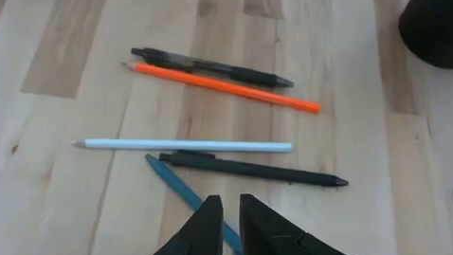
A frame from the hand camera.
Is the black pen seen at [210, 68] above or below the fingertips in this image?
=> Above
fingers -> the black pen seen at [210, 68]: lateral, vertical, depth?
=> Left: 0.2 centimetres, up: 3.0 centimetres, forward: 18.1 centimetres
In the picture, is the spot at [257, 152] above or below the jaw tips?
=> Above
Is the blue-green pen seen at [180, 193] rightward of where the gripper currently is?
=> No
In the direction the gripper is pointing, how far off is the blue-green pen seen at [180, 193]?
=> 10.7 centimetres
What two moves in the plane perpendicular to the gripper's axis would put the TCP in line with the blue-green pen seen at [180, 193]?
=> Left: 2.6 centimetres, down: 5.3 centimetres
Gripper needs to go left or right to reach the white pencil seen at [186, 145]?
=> Left
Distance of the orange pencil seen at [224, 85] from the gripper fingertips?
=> 17.1 centimetres
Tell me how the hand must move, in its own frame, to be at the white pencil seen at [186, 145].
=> Left: 2.2 centimetres, down: 2.4 centimetres, forward: 13.2 centimetres
